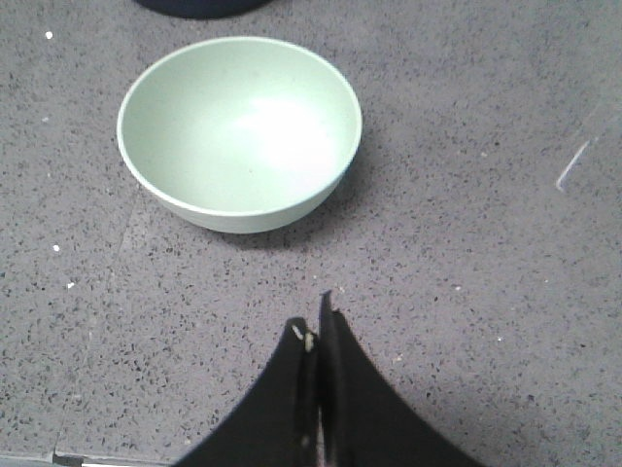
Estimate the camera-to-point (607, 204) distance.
Its depth is about 31.0 cm.
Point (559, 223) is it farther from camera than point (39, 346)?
yes
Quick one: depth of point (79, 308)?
26.1 cm from the camera.
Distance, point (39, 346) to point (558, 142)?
Looks like 34.7 cm.
